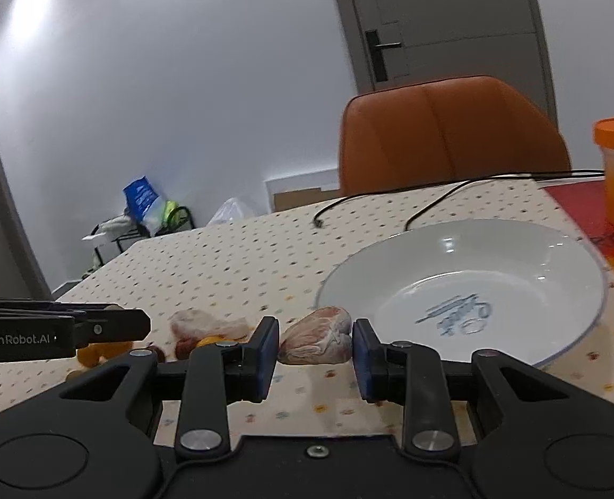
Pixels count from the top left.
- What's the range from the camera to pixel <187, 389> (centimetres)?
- I'd estimate 7.5 cm.
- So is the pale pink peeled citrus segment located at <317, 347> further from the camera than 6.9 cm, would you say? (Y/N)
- Y
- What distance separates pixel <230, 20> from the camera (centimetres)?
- Roughly 163.2 cm from the viewpoint.
